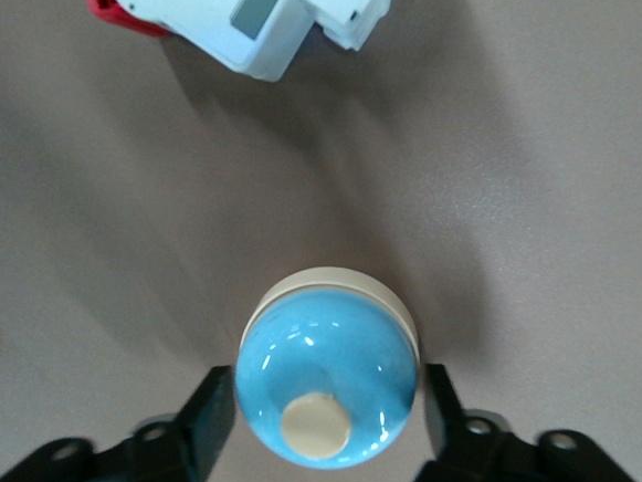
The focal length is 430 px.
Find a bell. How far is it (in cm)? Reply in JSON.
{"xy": [327, 383], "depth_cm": 11.7}
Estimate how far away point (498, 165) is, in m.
0.137
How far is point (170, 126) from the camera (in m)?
0.140
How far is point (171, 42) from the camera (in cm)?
13.3
